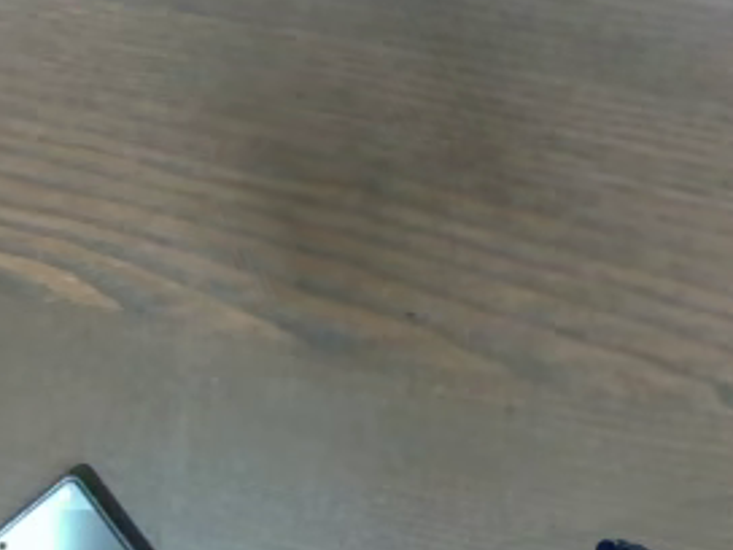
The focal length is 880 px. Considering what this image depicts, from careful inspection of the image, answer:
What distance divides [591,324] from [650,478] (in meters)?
0.063

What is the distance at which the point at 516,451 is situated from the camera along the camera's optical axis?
35.6 cm

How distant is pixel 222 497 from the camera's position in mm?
339

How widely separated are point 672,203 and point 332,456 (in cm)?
17.7

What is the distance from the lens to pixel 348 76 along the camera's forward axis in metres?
0.392

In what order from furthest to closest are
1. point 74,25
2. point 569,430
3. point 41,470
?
point 74,25
point 569,430
point 41,470

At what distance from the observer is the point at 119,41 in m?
0.387

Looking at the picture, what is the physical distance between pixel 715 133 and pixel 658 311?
0.084 m

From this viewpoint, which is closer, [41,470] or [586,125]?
[41,470]

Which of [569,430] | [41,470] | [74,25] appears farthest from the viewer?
[74,25]

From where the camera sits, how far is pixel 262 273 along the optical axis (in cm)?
36.5

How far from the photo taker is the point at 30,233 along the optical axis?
0.359 metres

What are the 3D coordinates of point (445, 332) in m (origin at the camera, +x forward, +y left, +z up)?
(0.366, -0.030, -0.024)

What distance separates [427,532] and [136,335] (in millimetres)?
139

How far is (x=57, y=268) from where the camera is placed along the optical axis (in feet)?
1.169

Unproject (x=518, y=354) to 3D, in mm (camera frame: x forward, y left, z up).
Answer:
(366, -59, -32)

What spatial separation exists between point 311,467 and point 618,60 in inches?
8.73

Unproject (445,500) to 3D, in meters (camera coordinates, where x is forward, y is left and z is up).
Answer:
(0.348, -0.029, -0.087)

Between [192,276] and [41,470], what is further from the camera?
[192,276]

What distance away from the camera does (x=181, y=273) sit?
1.185ft

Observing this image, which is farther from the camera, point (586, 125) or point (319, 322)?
point (586, 125)

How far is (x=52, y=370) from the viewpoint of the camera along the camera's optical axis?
0.345m

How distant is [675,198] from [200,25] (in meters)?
0.217
